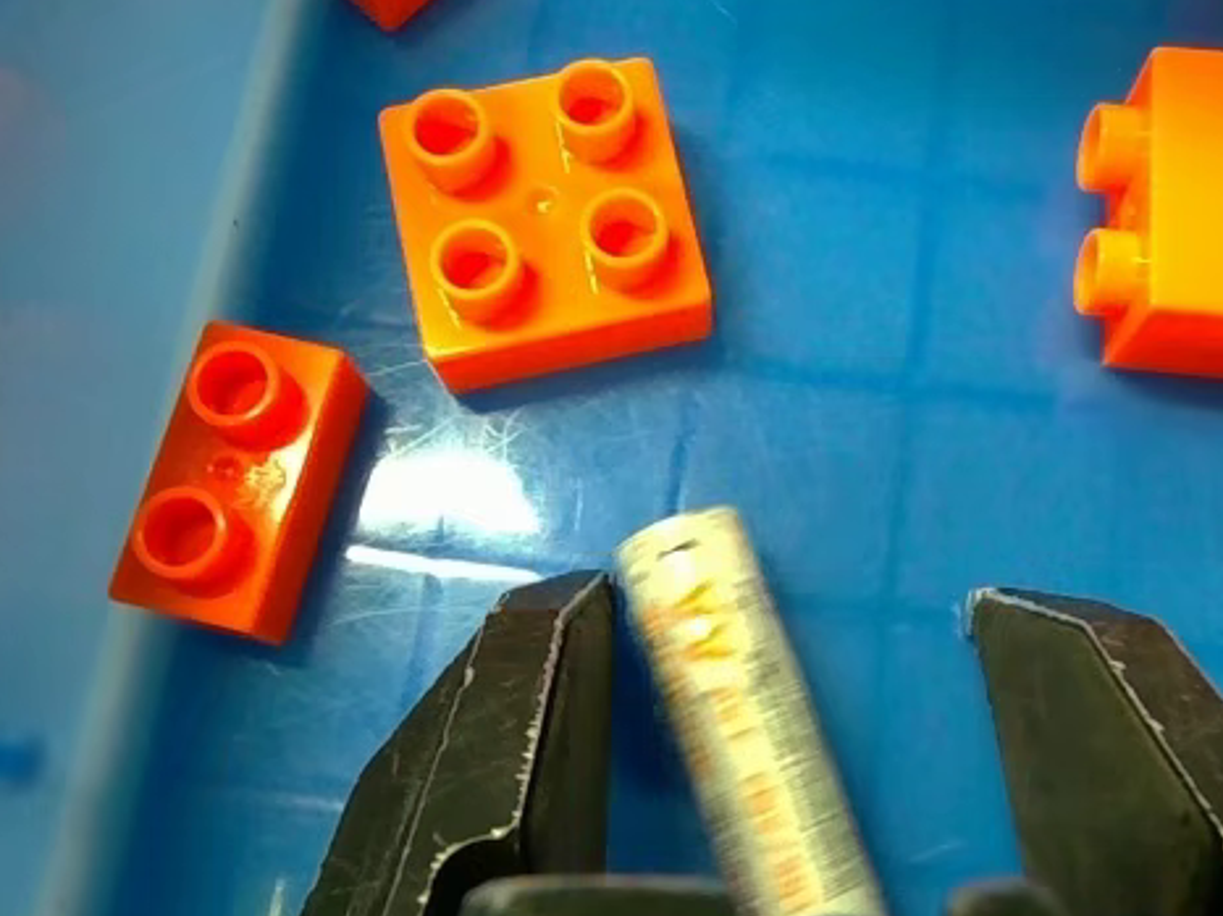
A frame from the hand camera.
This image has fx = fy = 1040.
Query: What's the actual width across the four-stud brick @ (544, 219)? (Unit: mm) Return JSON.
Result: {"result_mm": 31}
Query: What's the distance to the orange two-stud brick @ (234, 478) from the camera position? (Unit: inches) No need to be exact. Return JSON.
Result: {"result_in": 4}
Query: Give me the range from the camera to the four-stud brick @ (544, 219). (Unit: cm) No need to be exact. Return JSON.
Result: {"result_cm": 11}
